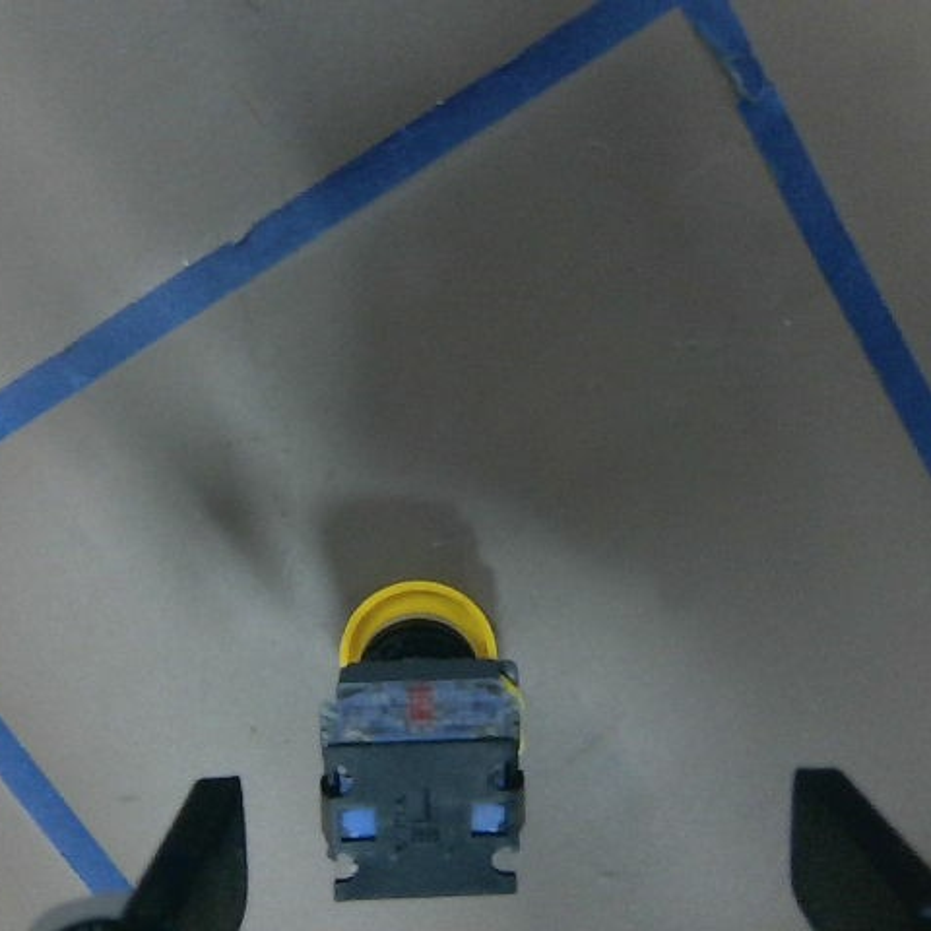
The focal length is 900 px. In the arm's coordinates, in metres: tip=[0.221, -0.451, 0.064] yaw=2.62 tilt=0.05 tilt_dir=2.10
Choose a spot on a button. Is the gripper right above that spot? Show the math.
Button: at (417, 749)
Going straight down, the gripper lands at: (511, 791)
Gap right in the picture: about -0.017 m
Gap up in the picture: about 0.009 m
Picture right, in the arm's axes = (cos(yaw), sin(yaw)) = (cos(2.62), sin(2.62)) = (-0.867, 0.498)
Picture up, in the arm's axes = (-sin(yaw), cos(yaw)) = (-0.498, -0.867)
Move = gap right * picture right + gap up * picture up = -0.017 * (-0.867, 0.498) + 0.009 * (-0.498, -0.867) = (0.010, -0.016) m
New position = tip + move = (0.221, -0.451) + (0.010, -0.016) = (0.231, -0.467) m
Distance to move = sqrt(0.010^2 + (-0.016)^2) = 0.019 m
Lined up (within 0.02 m)? 0.019 < 0.02, so yes
